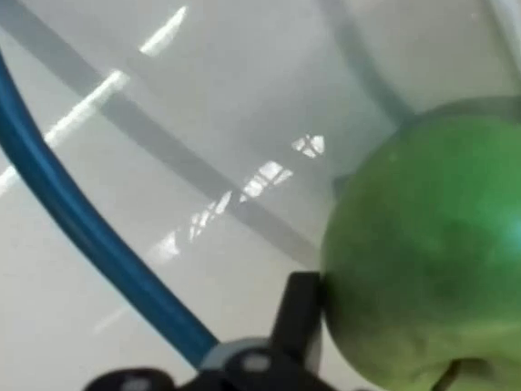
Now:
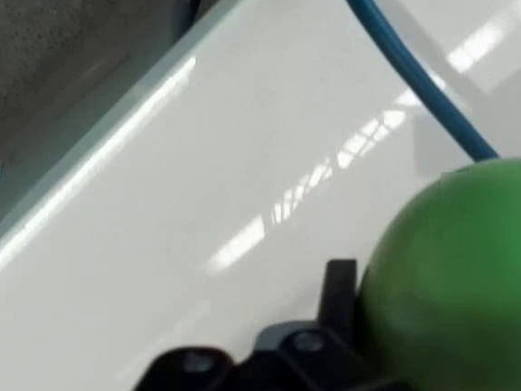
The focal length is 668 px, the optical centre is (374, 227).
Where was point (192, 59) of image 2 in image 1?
out of view
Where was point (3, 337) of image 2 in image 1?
out of view
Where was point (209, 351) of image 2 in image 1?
on the gripper
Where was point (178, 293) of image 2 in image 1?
out of view
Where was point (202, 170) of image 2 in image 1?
out of view
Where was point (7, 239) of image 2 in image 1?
out of view
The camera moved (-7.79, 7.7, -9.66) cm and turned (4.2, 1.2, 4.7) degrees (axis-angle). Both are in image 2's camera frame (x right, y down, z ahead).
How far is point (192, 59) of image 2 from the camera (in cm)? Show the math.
Same point in image 1: out of view, so can't triangulate
Estimated depth: about 27.0 cm
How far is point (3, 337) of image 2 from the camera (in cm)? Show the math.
Same point in image 1: out of view, so can't triangulate
Estimated depth: about 33.9 cm
